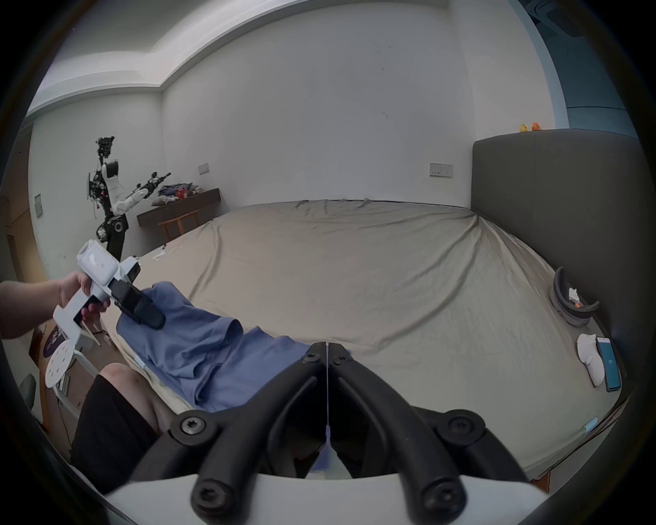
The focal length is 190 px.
For this image, determine the depth of pixel [379, 184]. (Unit: cm) Leave out the unit. -> 130.9
Checking: how far is pixel [452, 288] from my camera right now? (Unit: cm) Leave out the unit. -> 39.0
quick check: pixel [277, 124] or pixel [360, 111] closer to cam? -> pixel [360, 111]
Give me the depth of pixel [474, 183]. (Unit: cm) Leave out the unit. -> 100.9
Estimate the camera's range to pixel [238, 130]. (Unit: cm) Leave out the unit. -> 135.3
